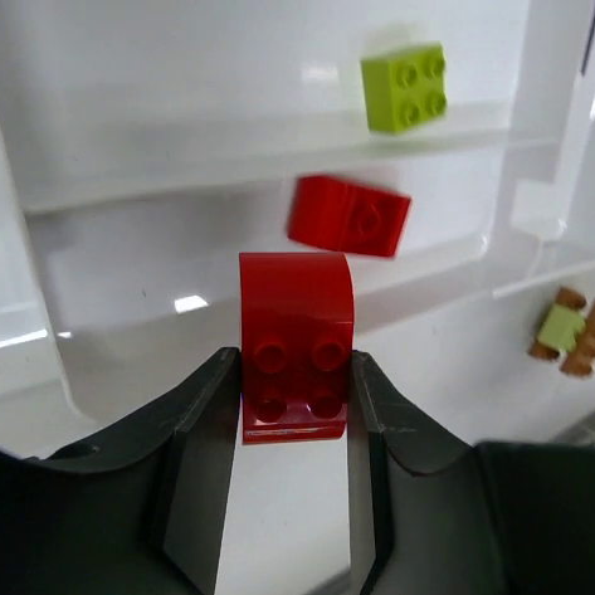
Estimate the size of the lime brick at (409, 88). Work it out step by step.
True size ≈ 3.6 cm
Edges: (365, 94), (443, 84)
Apparent size = sqrt((443 - 365)^2 + (94 - 84)^2) = 79 px
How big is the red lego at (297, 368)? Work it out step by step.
True size ≈ 5.5 cm
Edges: (295, 253), (299, 439)
Apparent size = sqrt((299 - 295)^2 + (439 - 253)^2) = 186 px
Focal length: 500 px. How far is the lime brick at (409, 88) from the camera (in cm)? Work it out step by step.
Depth = focal length * true size / apparent size = 500 * 3.6 / 79 = 22.8 cm
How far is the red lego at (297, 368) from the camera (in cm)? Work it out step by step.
Depth = focal length * true size / apparent size = 500 * 5.5 / 186 = 14.8 cm
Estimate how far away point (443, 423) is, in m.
0.386
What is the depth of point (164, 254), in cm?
20.3
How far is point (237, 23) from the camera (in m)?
0.184
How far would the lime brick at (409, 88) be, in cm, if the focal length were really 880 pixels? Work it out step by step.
Depth = focal length * true size / apparent size = 880 * 3.6 / 79 = 40.1 cm
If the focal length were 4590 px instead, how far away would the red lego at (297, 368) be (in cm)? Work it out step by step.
Depth = focal length * true size / apparent size = 4590 * 5.5 / 186 = 135.7 cm
